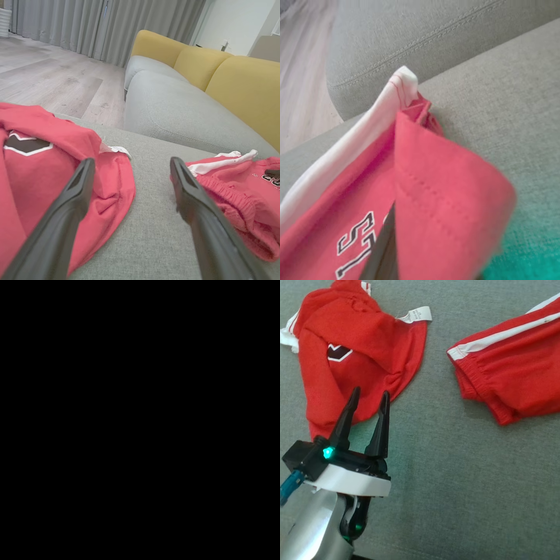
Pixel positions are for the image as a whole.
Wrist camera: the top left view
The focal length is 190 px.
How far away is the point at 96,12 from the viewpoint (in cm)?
302.3

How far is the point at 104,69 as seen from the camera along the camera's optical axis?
275.1cm

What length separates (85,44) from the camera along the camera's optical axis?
320.9 cm

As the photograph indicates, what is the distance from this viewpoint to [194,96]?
1.027 meters

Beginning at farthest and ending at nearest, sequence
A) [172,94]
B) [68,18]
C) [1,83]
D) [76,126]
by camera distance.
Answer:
[68,18], [1,83], [172,94], [76,126]

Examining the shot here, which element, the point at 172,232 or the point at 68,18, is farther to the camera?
the point at 68,18

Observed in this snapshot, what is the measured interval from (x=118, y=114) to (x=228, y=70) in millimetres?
841

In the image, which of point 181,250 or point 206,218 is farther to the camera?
point 181,250

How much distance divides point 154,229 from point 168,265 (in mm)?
36

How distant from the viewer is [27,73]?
5.230 ft

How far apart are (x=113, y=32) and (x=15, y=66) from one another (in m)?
1.990

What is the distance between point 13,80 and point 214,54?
161.0 cm

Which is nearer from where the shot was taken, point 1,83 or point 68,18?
point 1,83

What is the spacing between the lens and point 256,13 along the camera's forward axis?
1721mm

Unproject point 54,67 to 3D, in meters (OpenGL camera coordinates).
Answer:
(-0.908, 0.765, -1.994)

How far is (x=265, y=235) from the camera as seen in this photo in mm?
188

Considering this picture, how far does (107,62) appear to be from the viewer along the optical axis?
11.002 ft

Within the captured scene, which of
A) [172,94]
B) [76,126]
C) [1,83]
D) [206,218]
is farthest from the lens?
[1,83]

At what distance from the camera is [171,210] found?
0.213 m

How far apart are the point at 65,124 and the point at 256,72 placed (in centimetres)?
121.6

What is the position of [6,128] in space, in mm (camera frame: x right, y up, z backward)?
(-110, 10, -150)

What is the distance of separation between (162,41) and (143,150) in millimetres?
2564

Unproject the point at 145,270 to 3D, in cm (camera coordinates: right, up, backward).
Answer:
(0.4, -10.5, -14.7)
